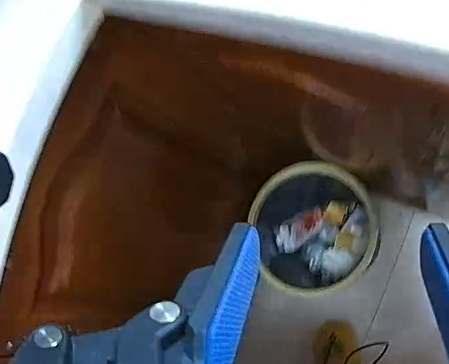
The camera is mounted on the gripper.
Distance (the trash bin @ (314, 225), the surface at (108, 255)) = 47.7 centimetres
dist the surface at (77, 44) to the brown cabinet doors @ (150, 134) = 18.6 centimetres
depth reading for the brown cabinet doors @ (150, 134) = 51.4 centimetres
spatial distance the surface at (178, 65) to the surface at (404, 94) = 32.2 centimetres
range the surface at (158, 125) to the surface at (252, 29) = 29.5 centimetres
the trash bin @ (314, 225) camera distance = 85.7 centimetres
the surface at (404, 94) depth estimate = 24.4 centimetres
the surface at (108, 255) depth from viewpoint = 52.6 centimetres
